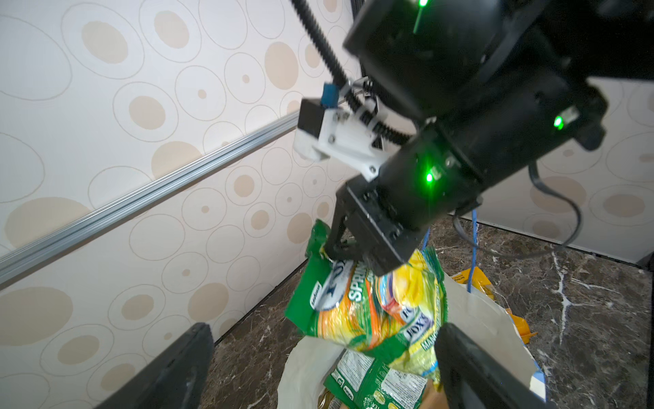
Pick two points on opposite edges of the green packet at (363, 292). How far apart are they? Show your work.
True size ≈ 13.1 cm
Edges: (303, 273), (446, 319)
Size in the image = sqrt((446 - 303)^2 + (319 - 273)^2) = 150 px
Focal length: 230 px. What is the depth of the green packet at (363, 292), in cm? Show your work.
Distance from the camera = focal length * true size / size in the image = 230 * 13.1 / 150 = 20.1 cm
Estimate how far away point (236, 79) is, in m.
0.550
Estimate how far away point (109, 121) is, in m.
0.423
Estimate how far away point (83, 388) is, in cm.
48.8
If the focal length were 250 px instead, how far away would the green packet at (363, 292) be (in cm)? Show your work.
Distance from the camera = focal length * true size / size in the image = 250 * 13.1 / 150 = 21.8 cm
